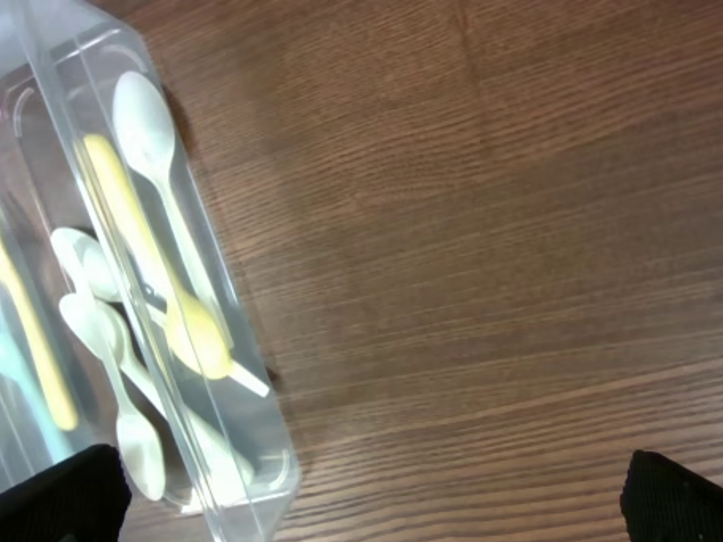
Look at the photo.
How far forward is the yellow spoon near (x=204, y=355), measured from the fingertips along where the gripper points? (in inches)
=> 7.1 inches
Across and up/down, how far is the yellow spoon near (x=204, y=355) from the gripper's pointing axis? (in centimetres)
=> 9.8 centimetres left and 8.9 centimetres down
